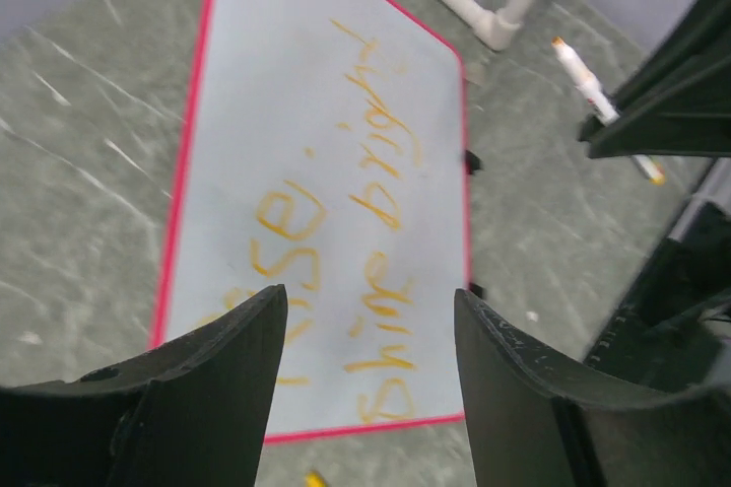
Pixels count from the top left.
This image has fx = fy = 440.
[request] The gripper must shift which way to line up with the marker seen at (x=587, y=83), left or right?
[reply] right
[request] What about the whiteboard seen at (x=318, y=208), within 40 centimetres of the jaw tips?
[reply] yes
[request] At what distance from the camera does the marker seen at (x=587, y=83) appear? (Unit: centimeters) No need to be exact.
[reply] 22 centimetres
